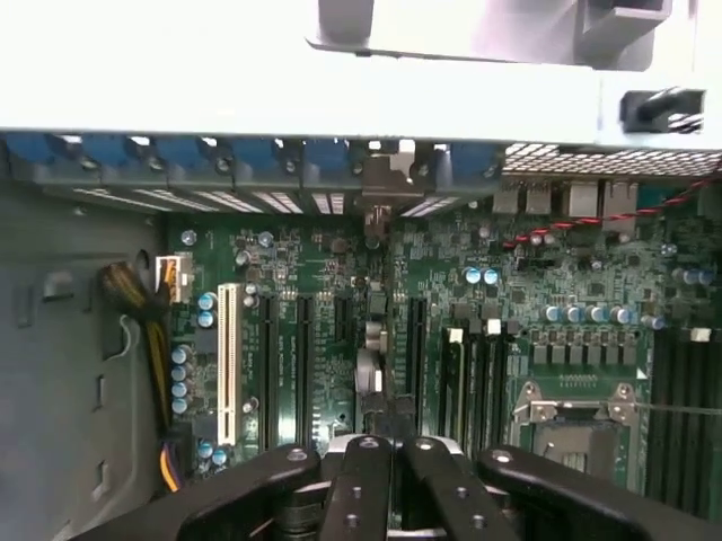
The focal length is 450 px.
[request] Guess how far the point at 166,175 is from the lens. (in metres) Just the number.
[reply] 0.135
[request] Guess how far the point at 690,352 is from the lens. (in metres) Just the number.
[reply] 0.255
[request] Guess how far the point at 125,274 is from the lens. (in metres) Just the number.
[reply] 0.180
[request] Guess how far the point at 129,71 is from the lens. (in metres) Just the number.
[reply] 0.091
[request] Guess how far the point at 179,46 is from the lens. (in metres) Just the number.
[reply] 0.091
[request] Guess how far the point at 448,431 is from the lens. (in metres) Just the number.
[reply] 0.250
